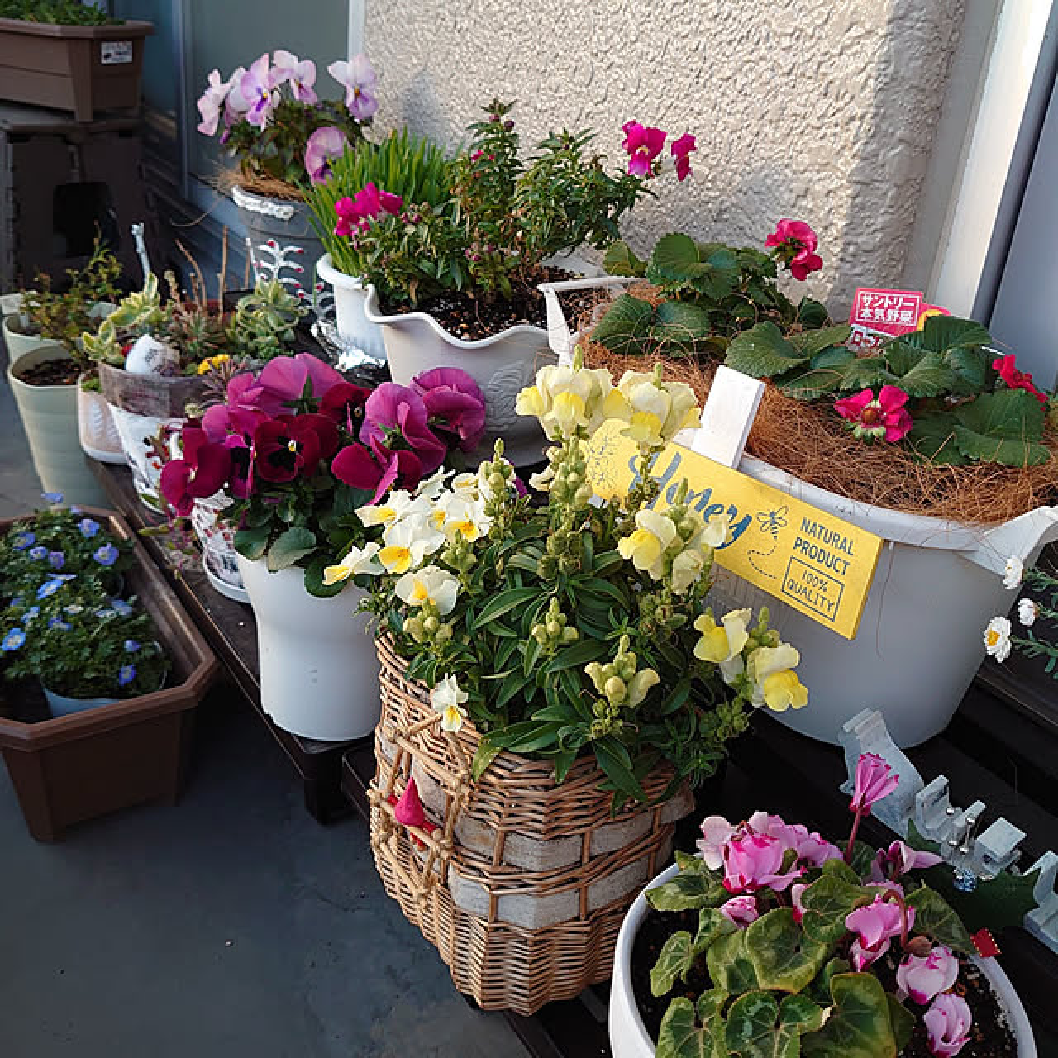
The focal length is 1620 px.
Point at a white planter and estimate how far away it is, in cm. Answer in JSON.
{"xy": [481, 364], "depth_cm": 133.5}
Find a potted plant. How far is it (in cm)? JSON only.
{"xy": [549, 691], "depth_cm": 91.7}
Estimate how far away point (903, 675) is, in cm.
103.5
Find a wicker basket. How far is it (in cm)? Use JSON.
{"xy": [506, 855], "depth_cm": 95.1}
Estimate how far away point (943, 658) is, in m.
1.03
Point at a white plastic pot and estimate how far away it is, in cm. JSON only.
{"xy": [313, 657], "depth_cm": 120.7}
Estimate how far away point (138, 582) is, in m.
1.64
